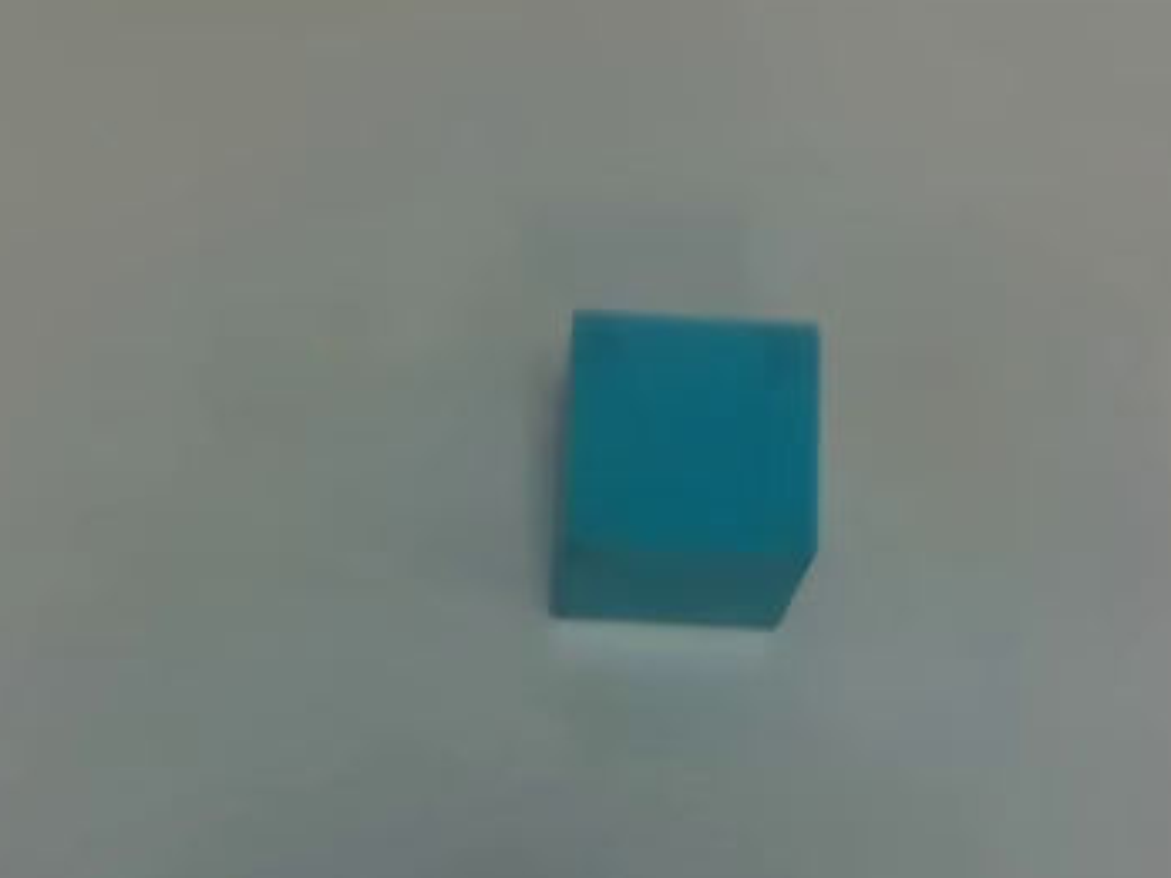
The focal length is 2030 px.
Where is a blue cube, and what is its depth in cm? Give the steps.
Location: (691, 492)
Opposite edges: (681, 620), (698, 321)
Span in the image = √((698 − 681)² + (620 − 321)²) = 299 px
True span ≈ 4.9 cm
Depth = focal length × true span ÷ span in the image = 2030 × 4.9 ÷ 299 = 33.3 cm
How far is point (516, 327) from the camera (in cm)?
36.5
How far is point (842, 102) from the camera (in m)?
0.384
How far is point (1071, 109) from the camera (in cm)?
38.5
